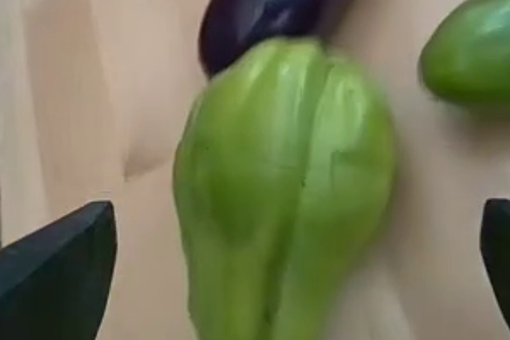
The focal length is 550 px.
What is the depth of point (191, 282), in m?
0.17
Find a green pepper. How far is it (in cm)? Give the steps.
Pixel: (282, 200)
Edge pixels: (196, 334), (347, 58)
Size in pixels = √((347 − 196)² + (334 − 58)²) = 315 px
Real size ≈ 9.6 cm
Depth = focal length × real size / size in pixels = 550 × 9.6 / 315 = 16.8 cm
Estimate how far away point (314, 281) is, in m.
0.16
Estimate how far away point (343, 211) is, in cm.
15.9
